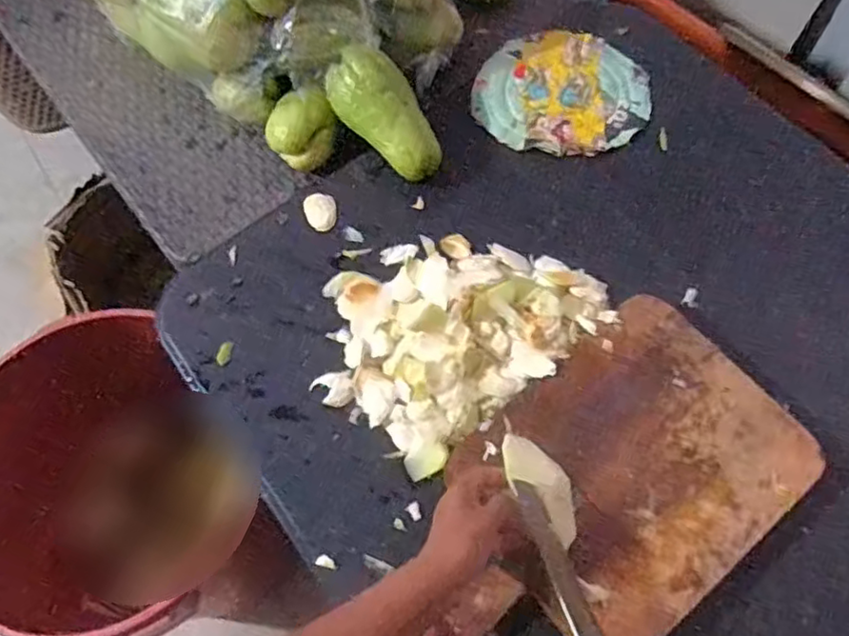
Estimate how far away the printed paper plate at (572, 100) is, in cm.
79.7
